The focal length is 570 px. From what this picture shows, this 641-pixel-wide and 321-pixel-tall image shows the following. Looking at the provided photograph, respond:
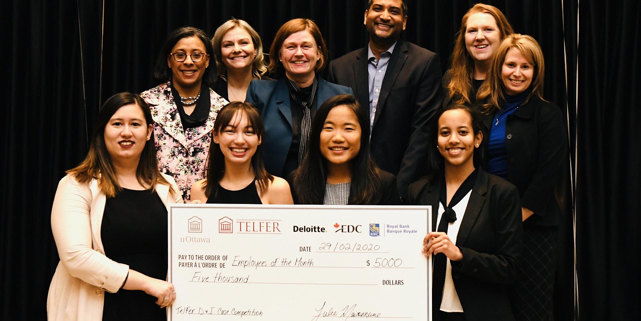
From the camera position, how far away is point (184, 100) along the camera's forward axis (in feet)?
10.3

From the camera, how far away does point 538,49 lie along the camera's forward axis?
2.95 metres

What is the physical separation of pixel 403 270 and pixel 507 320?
51 centimetres

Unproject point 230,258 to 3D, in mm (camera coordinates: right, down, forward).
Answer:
(-352, 384, 2248)

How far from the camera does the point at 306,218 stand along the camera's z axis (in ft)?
7.32

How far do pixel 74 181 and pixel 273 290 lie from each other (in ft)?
2.96

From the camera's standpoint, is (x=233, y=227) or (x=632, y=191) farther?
(x=632, y=191)

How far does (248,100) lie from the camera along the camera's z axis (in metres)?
3.09

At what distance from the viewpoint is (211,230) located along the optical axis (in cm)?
225

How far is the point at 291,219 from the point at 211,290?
420 mm

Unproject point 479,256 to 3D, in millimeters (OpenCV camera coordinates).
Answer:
(620, 376, 2244)

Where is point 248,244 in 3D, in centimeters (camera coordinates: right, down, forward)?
(-28, 33, 225)

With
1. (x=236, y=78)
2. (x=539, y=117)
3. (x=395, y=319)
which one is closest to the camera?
(x=395, y=319)

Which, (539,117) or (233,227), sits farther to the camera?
(539,117)

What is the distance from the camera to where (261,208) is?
2.24 meters

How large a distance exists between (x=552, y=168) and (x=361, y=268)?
1.24 metres

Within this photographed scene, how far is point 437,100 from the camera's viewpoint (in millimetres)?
3254

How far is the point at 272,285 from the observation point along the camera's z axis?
2.23 m

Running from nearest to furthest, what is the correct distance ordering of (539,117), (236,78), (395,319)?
(395,319)
(539,117)
(236,78)

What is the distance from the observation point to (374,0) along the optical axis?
10.9ft

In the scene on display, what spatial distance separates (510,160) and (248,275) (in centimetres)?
144

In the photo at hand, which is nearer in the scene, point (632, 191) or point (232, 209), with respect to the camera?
point (232, 209)

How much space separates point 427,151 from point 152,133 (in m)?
1.44
